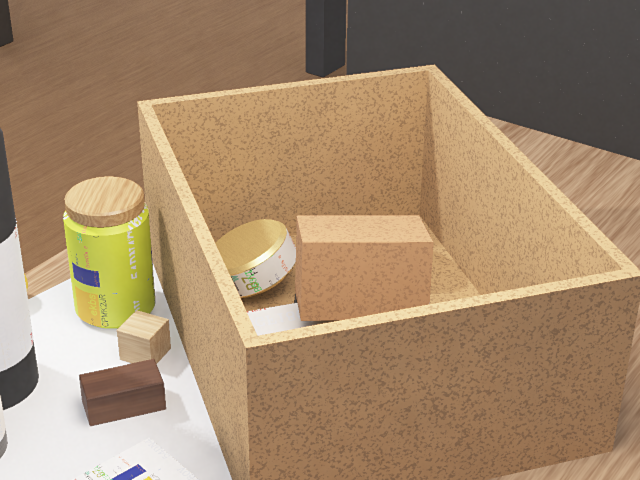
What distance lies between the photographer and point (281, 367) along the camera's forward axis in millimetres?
799

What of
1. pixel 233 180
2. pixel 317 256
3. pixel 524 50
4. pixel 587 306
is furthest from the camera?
pixel 524 50

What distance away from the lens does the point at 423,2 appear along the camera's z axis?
1.456 meters

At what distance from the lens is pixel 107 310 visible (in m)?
1.067

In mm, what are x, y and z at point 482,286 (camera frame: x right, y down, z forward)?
(155, 44, 1124)

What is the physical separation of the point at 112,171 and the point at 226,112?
5.892 feet

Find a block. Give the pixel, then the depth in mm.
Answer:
(143, 338), 1019 mm

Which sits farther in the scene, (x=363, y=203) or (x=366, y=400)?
(x=363, y=203)

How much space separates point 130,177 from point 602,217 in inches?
69.31

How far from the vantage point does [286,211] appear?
120.4 cm

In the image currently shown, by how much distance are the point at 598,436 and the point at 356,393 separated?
0.226 meters

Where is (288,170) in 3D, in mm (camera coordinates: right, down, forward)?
(-32, -70, 1180)

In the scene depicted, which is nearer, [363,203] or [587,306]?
[587,306]

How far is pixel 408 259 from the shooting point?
3.147 feet

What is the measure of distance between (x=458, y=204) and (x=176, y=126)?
28.2 centimetres

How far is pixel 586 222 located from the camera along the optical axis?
922 mm

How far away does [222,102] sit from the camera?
111.9cm

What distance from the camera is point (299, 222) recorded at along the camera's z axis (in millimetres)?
992

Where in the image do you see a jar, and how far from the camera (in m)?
(109, 250), 1.034 m
